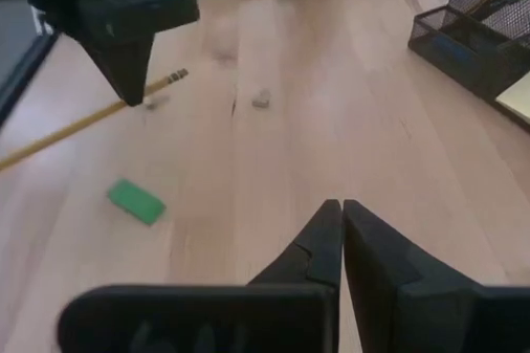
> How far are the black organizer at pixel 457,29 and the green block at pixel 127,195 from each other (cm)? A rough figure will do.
39 centimeters
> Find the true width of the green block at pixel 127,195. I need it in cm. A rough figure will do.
2 centimeters
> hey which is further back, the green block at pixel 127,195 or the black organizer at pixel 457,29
the black organizer
